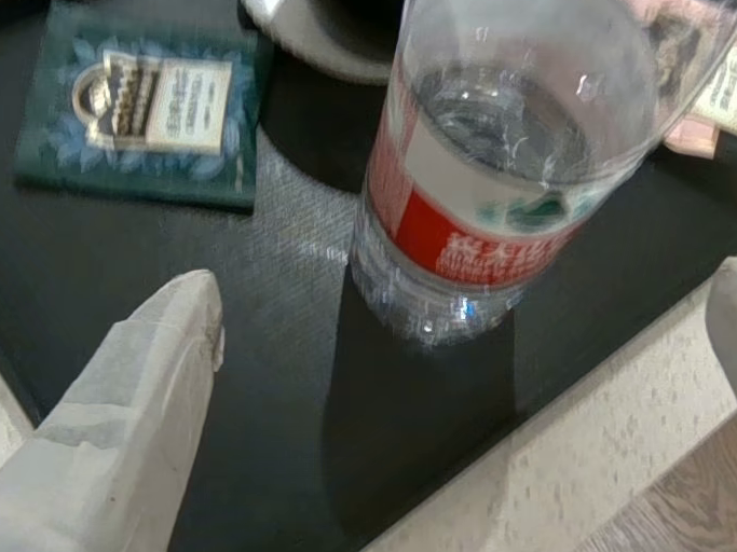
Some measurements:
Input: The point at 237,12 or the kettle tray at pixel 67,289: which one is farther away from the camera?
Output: point at 237,12
